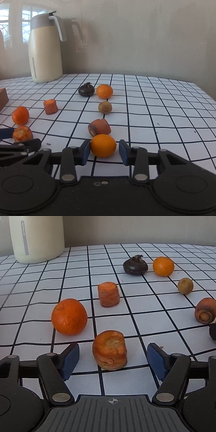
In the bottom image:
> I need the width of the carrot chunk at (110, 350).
About 1.2 inches across.
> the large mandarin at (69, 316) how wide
Close to 1.5 inches.
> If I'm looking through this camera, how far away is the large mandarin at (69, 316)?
The camera is 6.9 inches from the large mandarin at (69, 316).
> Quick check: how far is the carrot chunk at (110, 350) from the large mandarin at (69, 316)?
roughly 2.2 inches
